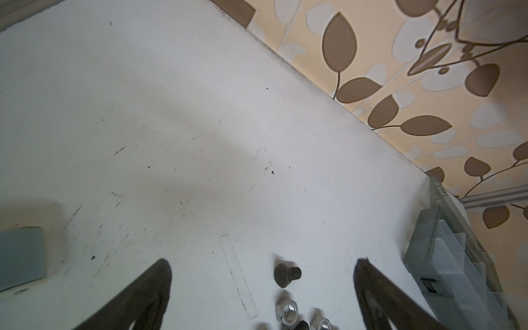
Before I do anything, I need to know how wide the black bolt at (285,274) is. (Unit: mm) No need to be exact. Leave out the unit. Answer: 29
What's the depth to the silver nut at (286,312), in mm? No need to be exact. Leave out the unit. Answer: 215
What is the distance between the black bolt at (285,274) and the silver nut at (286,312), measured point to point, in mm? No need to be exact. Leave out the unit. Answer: 39
